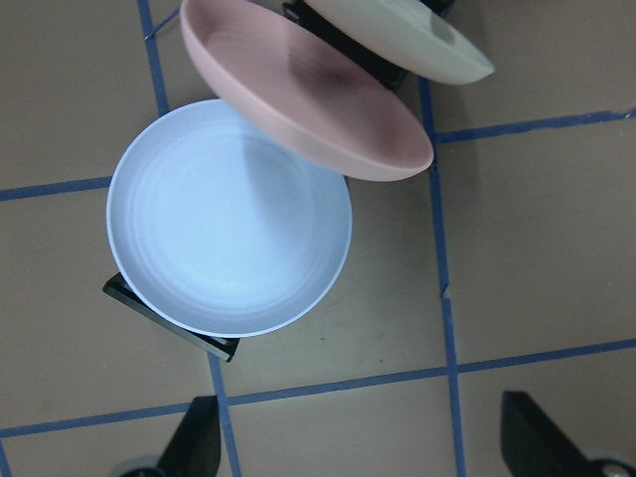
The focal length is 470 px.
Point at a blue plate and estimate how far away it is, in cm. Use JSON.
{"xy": [224, 220], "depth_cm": 43.2}
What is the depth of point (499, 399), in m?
0.508
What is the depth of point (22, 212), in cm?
44.6
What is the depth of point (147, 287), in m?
0.391
